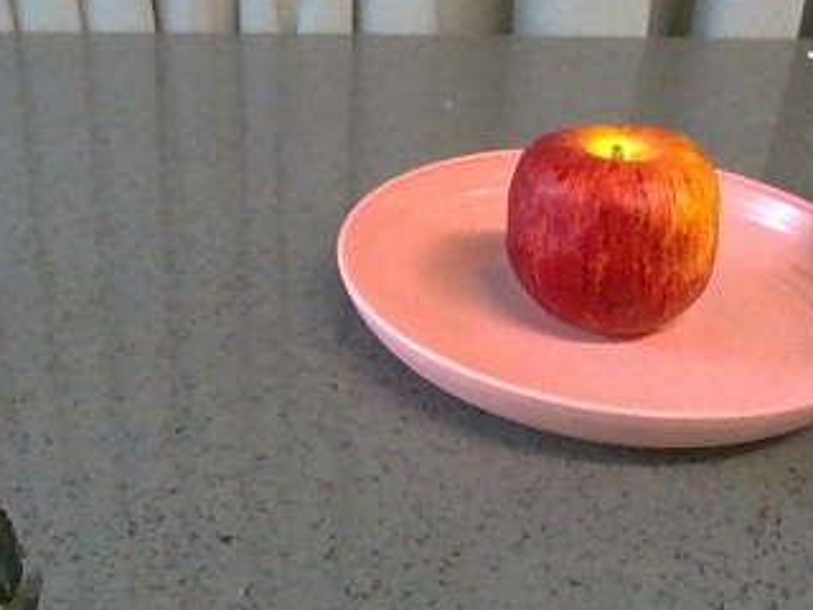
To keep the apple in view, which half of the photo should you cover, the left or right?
left
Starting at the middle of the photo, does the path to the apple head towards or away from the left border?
away from
